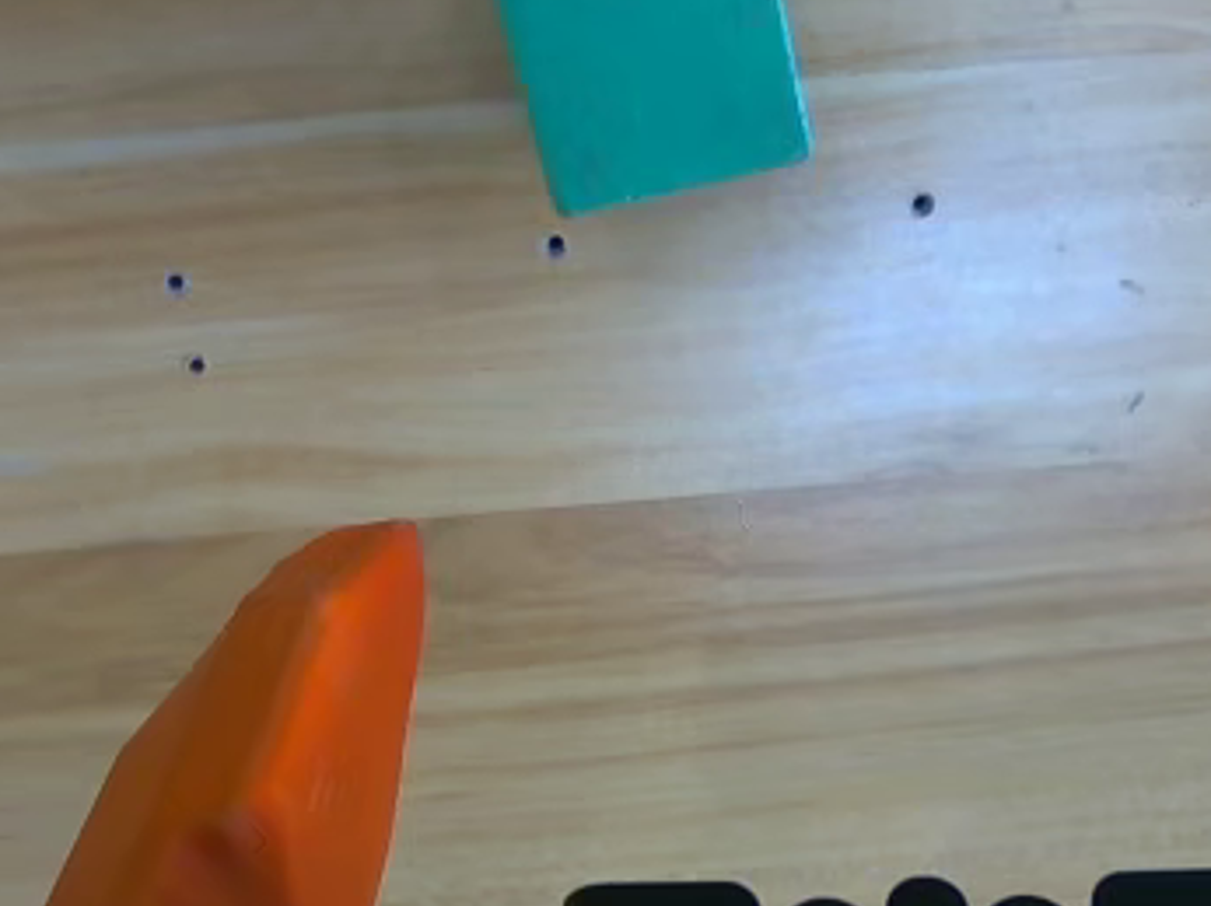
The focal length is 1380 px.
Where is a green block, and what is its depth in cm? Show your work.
Position in the image: (649, 36)
Edge pixels: (524, 81), (786, 18)
Size in pixels = sqrt((786 - 524)^2 + (81 - 18)^2) = 269 px
Physical size ≈ 3.9 cm
Depth = focal length * physical size / size in pixels = 1380 * 3.9 / 269 = 20.0 cm
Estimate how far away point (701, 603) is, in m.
0.28
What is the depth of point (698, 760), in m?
0.30
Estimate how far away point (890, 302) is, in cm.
25.9
